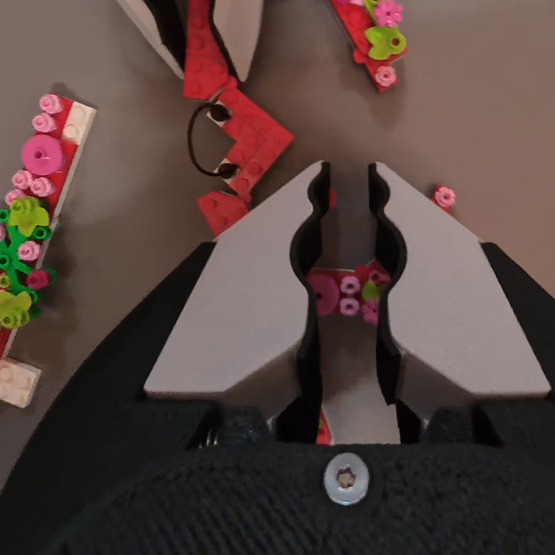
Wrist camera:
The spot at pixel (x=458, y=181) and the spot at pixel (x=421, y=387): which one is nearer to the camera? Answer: the spot at pixel (x=421, y=387)
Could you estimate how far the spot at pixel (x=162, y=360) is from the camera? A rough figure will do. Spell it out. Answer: eight centimetres
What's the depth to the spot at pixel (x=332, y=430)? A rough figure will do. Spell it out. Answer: eighteen centimetres
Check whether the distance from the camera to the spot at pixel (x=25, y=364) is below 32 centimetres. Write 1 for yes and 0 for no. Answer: 1
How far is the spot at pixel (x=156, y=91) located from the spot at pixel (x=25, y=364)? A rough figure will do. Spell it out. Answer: thirteen centimetres
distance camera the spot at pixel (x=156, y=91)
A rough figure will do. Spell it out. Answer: seventeen centimetres
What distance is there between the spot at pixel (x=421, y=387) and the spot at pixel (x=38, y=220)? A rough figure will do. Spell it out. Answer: sixteen centimetres
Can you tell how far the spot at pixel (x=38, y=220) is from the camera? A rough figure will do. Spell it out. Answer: seventeen centimetres
